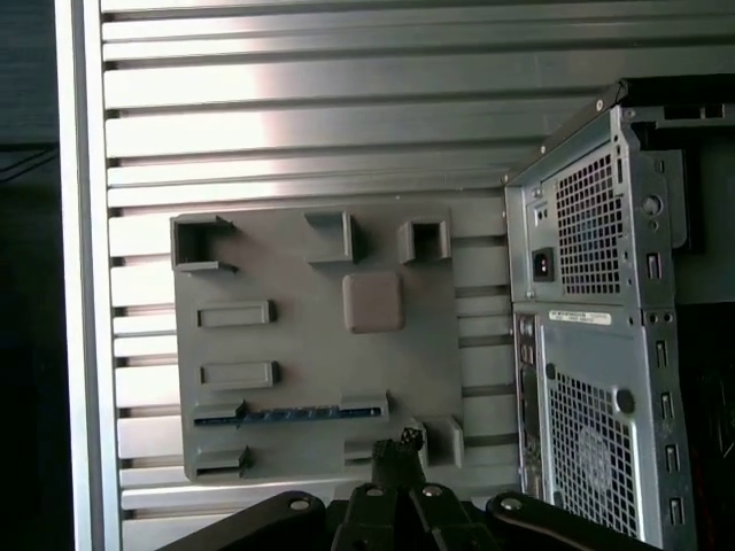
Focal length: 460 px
In terms of depth, which comes first from the camera: the spot at x=445, y=175 or the spot at x=36, y=312?
The spot at x=445, y=175.
distance from camera to the spot at x=120, y=31? No need to be exact.
14 inches.
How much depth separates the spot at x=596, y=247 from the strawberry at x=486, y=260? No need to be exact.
No strawberry visible.
Quick one: depth of the grey holder plate at x=298, y=346? No need to be exact.
14 inches.
